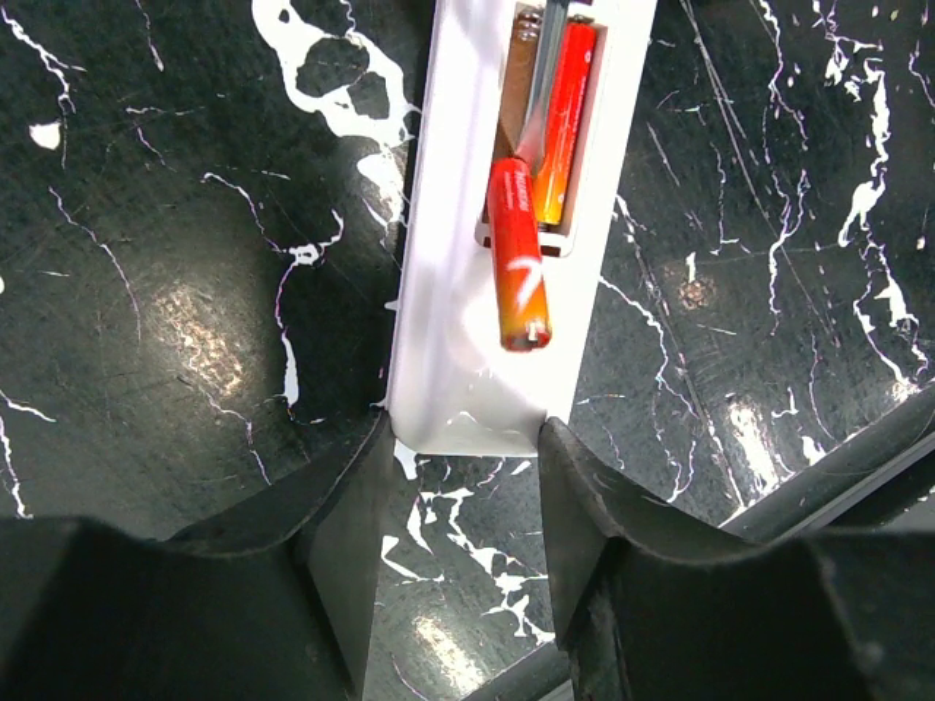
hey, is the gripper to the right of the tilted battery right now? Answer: no
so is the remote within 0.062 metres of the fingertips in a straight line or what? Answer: yes
